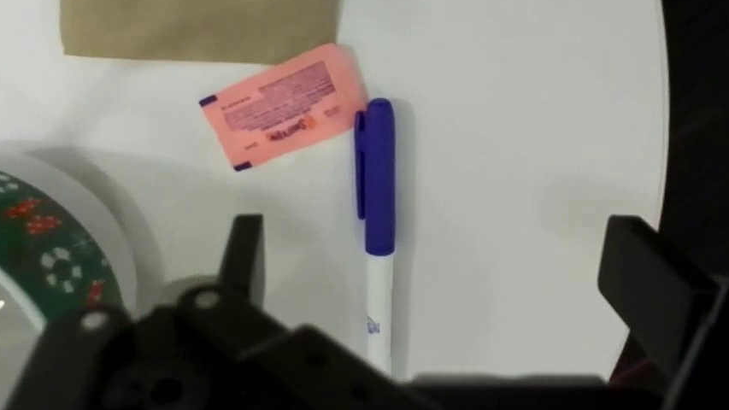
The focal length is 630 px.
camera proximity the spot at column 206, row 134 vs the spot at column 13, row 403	The spot at column 13, row 403.
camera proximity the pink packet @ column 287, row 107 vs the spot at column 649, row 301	The spot at column 649, row 301.
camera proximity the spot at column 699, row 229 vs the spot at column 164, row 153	The spot at column 164, row 153.
